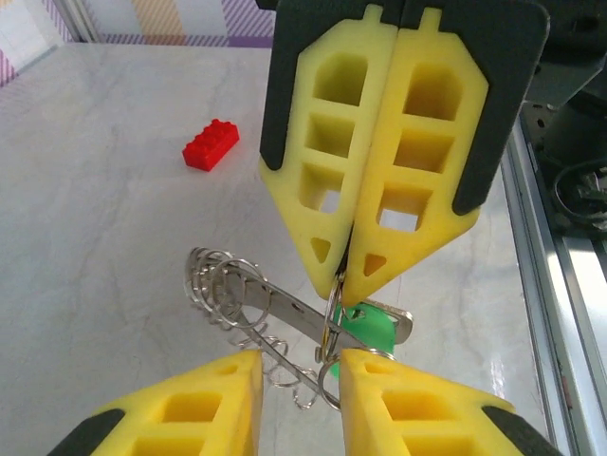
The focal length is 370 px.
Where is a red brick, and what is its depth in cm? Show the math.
Position in the image: (211, 144)
Edge pixels: (189, 166), (232, 123)
Apparent size = sqrt((232 - 189)**2 + (166 - 123)**2) = 61 px
Physical size ~ 6.8 cm
Depth = focal length * physical size / apparent size = 370 * 6.8 / 61 = 41.2 cm
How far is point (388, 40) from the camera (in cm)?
7.7
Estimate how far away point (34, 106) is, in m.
0.522
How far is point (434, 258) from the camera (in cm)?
30.7
